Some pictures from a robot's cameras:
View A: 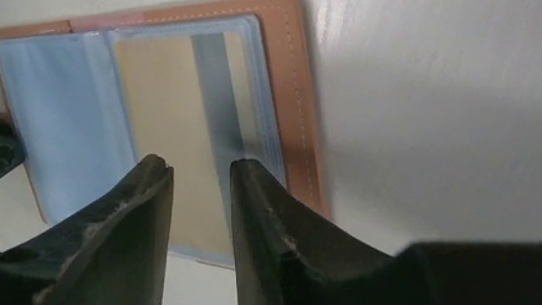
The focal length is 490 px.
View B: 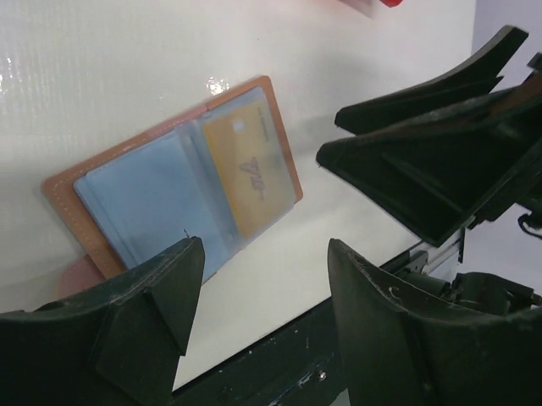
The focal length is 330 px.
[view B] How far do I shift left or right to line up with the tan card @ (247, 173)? left: 1.5 centimetres
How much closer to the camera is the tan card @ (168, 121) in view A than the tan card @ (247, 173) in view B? 4.9 centimetres
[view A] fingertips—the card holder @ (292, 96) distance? approx. 3.6 centimetres
